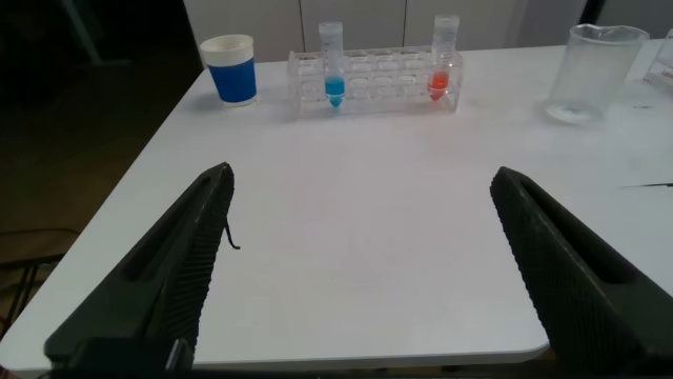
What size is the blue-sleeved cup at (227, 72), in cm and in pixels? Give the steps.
Actual size ~ 10.7 cm
Edges: (225, 35), (230, 105)
Size in pixels = sqrt((230 - 225)**2 + (105 - 35)**2) = 70 px
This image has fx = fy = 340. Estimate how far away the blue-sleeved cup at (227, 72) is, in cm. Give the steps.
Distance from the camera = focal length * actual size / size in pixels = 340 * 10.7 / 70 = 52.0 cm
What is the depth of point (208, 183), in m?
0.102
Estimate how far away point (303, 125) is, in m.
0.483
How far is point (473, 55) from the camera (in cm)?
64.8
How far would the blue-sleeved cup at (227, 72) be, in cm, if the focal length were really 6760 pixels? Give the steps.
Distance from the camera = focal length * actual size / size in pixels = 6760 * 10.7 / 70 = 1033.3 cm
